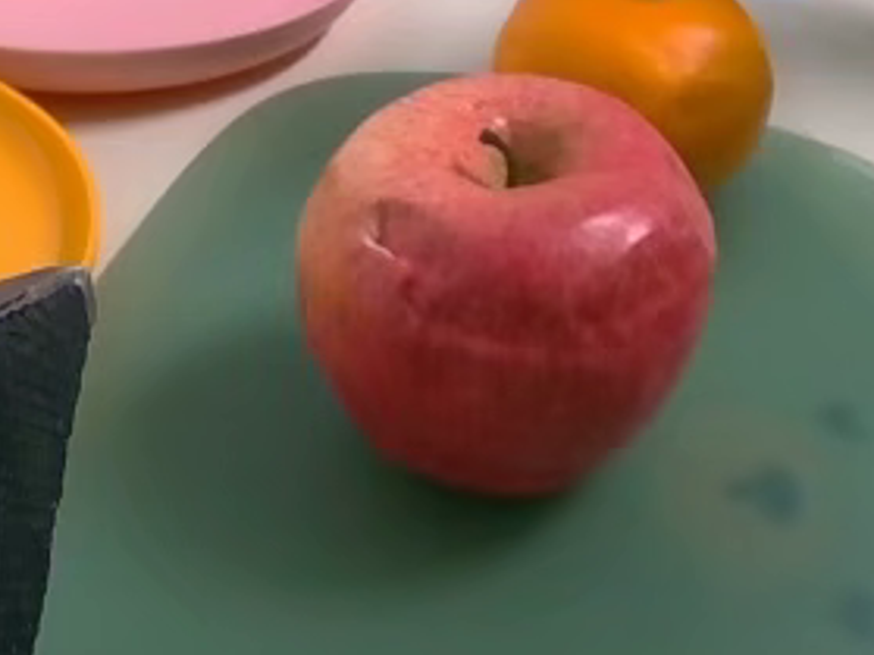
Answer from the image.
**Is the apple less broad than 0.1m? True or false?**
true

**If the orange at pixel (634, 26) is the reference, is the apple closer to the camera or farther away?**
closer

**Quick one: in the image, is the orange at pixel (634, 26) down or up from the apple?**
up

